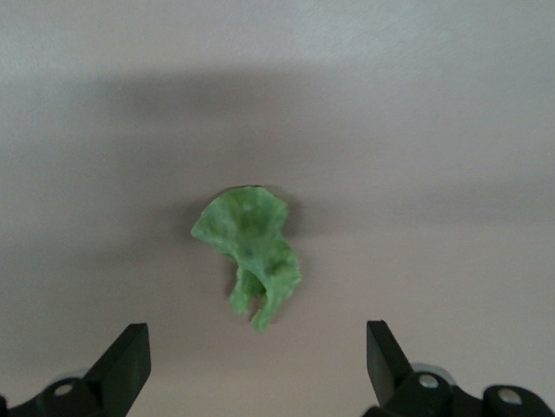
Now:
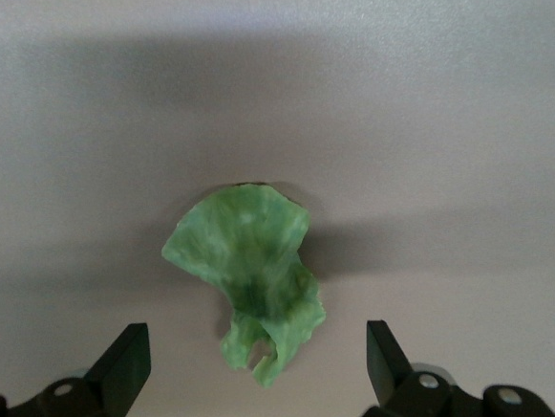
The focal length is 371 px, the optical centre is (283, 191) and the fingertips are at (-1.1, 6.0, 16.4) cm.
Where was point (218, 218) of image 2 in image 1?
[229, 207]
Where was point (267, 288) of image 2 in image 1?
[261, 253]
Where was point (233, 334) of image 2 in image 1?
[238, 284]
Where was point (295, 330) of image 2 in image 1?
[280, 283]
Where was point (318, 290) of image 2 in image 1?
[296, 258]
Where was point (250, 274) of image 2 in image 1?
[249, 243]
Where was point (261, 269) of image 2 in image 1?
[256, 240]
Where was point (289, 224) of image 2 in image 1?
[275, 212]
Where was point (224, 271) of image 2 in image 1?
[232, 240]
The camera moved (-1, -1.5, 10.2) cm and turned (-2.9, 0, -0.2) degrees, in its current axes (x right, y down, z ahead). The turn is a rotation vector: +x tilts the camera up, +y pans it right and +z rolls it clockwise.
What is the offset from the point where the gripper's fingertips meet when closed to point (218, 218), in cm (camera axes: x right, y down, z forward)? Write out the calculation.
Same point in image 1: (229, 207)
Lens distortion: small
Corrected for the turn = (229, 207) rotated by (2.9, 0, 0.2) degrees = (229, 188)
Shift in y = 188 - 218 = -30 px
Pixels from centre = 188 - 191 = -3 px
Depth = (focal length · move down - pixels from centre · move ahead) / shift = (371 · (-1.5) - (-3) · 10.2) / (-30) = (-556.5 - (-30.6)) / (-30) = -525.9 / (-30) = 17.5 cm
Right of the camera = (x - centre x) · depth / focal length = (218 - 283) · 17.5 / 371 = -3.1 cm
Down from the camera = (y - centre y) · depth / focal length = (218 - 191) · 17.5 / 371 = 1.3 cm
Offset = (right, down, depth) - fingertips = (-3.1, 1.3, 17.5) - (-1.1, 6.0, 16.4) = (-2.0, -4.7, 1.1) cm
Between the fingers? no
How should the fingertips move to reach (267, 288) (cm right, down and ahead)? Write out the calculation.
Same point in image 1: (261, 253)
Lens distortion: small
Corrected for the turn = (261, 253) rotated by (2.9, 0, 0.2) degrees = (261, 234)
Shift in y = 234 - 288 = -54 px
Pixels from centre = 234 - 191 = 43 px
Depth = (focal length · move down - pixels from centre · move ahead) / shift = (371 · (-1.5) - 43 · 10.2) / (-54) = (-556.5 - 438.6) / (-54) = -995.1 / (-54) = 18.4 cm
Right of the camera = (x - centre x) · depth / focal length = (267 - 283) · 18.4 / 371 = -0.8 cm
Down from the camera = (y - centre y) · depth / focal length = (288 - 191) · 18.4 / 371 = 4.8 cm
Offset = (right, down, depth) - fingertips = (-0.8, 4.8, 18.4) - (-1.1, 6.0, 16.4) = (0.3, -1.2, 2.0) cm
Between the fingers? no
